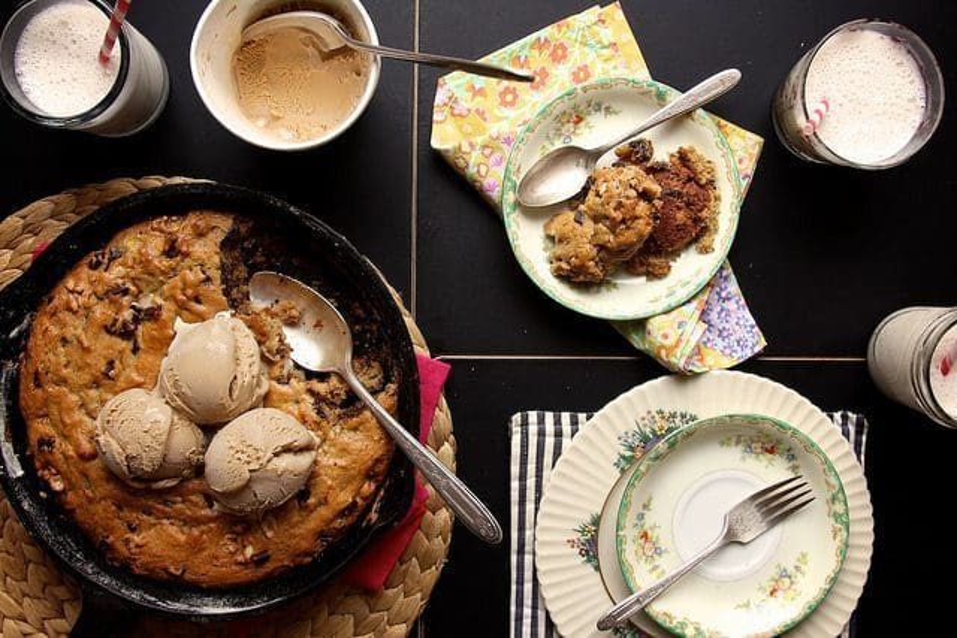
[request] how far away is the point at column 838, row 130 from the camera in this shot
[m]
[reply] 0.923
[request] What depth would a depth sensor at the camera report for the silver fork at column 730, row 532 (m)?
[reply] 0.913
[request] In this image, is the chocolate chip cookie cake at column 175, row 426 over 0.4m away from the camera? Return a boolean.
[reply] True
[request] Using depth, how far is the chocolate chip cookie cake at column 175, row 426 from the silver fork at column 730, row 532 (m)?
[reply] 0.359
